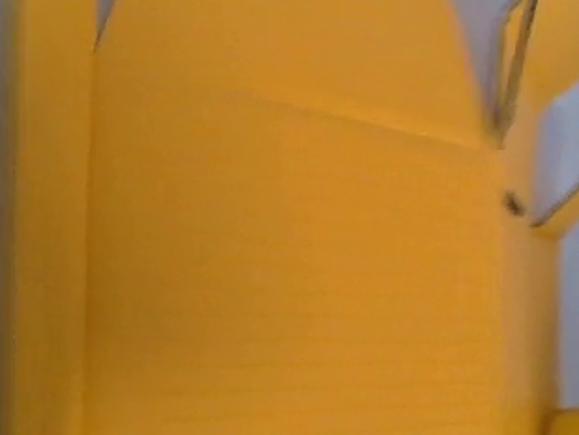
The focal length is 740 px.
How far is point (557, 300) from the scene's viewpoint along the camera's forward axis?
13.23 inches

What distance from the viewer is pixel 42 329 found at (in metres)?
0.12

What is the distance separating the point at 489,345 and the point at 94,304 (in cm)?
15.8

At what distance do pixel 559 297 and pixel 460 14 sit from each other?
0.458ft

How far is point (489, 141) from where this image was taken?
10.91 inches

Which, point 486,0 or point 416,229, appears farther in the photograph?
point 486,0

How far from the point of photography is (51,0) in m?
0.13

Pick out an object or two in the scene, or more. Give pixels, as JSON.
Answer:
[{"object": "sheet", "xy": [298, 375]}]

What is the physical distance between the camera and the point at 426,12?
9.66 inches

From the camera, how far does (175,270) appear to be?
151 millimetres

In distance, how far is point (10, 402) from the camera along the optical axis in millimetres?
116

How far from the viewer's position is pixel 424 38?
9.59 inches

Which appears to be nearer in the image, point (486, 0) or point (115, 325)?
point (115, 325)

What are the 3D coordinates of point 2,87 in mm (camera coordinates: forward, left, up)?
(122, 48, 22)

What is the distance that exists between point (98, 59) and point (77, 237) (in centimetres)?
3.5

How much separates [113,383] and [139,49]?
0.219 ft

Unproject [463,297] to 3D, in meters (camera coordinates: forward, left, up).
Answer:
(0.244, -0.056, -0.026)

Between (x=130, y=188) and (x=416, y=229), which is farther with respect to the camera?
(x=416, y=229)
